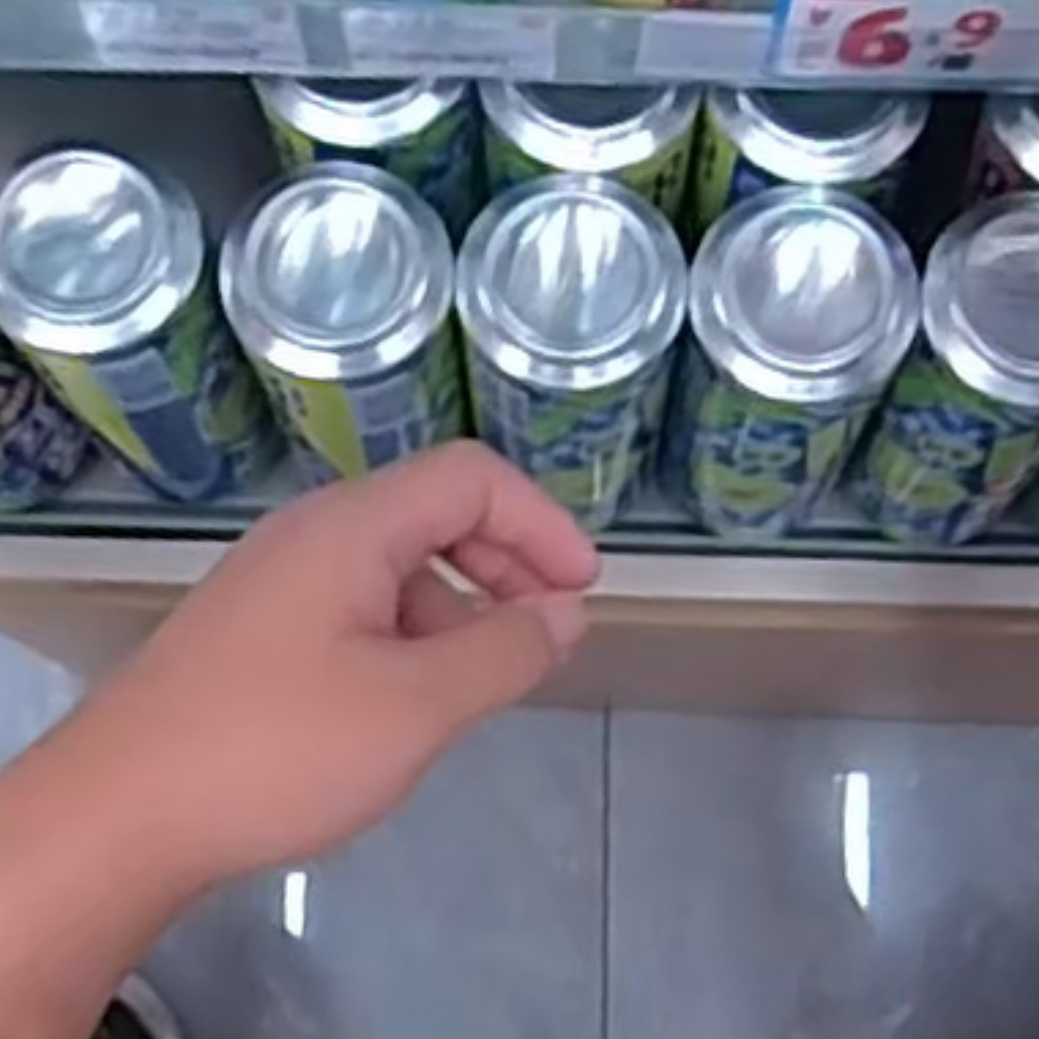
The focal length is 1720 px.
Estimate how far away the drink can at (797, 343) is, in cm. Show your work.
Edges: (815, 189), (779, 538)
True size ≈ 11.1 cm
Size in pixels = √((815 - 779)² + (538 - 189)²) = 351 px
Distance = focal length × true size / size in pixels = 1720 × 11.1 / 351 = 54.4 cm
